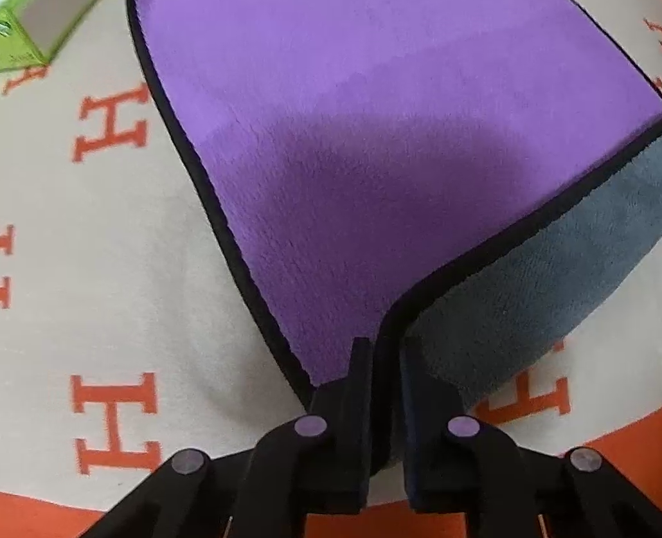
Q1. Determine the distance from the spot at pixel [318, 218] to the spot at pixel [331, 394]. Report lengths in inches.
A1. approx. 3.2 inches

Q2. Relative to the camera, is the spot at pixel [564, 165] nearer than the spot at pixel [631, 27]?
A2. yes

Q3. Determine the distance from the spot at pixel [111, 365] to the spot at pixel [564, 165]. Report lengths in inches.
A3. approx. 9.0 inches

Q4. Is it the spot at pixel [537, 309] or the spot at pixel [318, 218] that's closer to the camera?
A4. the spot at pixel [537, 309]

